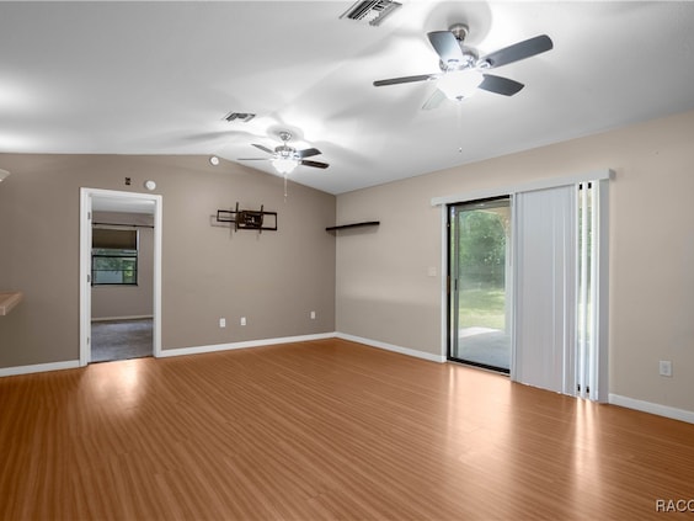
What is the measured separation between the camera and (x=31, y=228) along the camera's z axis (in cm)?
481

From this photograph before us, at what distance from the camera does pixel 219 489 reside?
232cm

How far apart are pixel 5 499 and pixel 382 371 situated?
3538 mm

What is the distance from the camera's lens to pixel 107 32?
94.1 inches

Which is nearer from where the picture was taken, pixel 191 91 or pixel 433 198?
pixel 191 91

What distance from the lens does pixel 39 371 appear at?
190 inches

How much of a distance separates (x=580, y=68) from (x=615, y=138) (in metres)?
1.23

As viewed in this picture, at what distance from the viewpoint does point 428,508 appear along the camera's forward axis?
2130mm

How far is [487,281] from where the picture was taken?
16.5 ft

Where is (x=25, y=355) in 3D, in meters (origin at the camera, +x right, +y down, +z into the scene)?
(-3.70, 1.09, 4.76)

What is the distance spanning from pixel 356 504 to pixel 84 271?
14.9ft

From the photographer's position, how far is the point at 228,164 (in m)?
6.19

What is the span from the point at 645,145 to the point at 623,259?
40.0 inches

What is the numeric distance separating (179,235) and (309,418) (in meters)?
3.56

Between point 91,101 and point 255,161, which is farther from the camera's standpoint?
point 255,161

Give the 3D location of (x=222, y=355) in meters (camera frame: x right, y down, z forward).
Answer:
(-1.74, 1.32, 5.75)

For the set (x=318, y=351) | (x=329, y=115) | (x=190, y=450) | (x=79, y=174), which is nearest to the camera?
(x=190, y=450)

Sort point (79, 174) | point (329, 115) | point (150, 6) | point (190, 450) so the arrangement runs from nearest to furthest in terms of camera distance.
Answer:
point (150, 6)
point (190, 450)
point (329, 115)
point (79, 174)

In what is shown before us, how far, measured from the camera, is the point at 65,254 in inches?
197

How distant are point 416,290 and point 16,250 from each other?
4.90m

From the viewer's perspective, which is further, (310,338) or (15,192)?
(310,338)

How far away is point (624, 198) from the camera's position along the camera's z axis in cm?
370

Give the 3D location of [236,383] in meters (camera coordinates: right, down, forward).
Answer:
(-1.17, 1.31, 4.38)
